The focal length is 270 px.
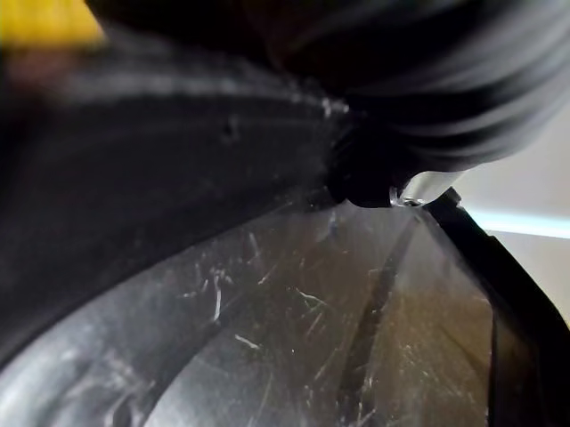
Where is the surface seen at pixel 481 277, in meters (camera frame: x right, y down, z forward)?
(0.113, 0.033, 0.160)

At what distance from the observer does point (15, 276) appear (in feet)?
0.254

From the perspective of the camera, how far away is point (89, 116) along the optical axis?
0.258 ft

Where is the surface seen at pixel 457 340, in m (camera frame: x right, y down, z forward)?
(0.090, 0.064, 0.147)

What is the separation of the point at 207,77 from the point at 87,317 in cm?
8.5

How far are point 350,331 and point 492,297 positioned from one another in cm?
10.4

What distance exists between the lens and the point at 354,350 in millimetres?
111

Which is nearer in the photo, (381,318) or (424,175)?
(424,175)

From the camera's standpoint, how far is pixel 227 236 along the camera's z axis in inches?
3.79

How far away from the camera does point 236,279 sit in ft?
0.308

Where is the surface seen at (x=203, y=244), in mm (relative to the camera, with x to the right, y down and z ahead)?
(-30, 7, 92)

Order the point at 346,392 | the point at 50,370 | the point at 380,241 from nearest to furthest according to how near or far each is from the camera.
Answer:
1. the point at 50,370
2. the point at 346,392
3. the point at 380,241

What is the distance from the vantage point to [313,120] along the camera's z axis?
97 mm

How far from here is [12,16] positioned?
0.226ft

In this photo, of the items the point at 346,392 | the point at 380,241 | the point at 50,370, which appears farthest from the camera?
the point at 380,241

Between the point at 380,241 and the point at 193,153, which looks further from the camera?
the point at 380,241

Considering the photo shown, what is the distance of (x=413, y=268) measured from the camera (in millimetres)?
147

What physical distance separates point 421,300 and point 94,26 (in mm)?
174

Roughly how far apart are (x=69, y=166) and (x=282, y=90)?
0.223 feet

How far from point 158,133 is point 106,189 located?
2.3 cm

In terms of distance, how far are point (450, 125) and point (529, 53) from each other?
18mm

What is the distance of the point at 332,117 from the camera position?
0.086 metres

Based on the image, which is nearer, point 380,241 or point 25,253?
point 25,253
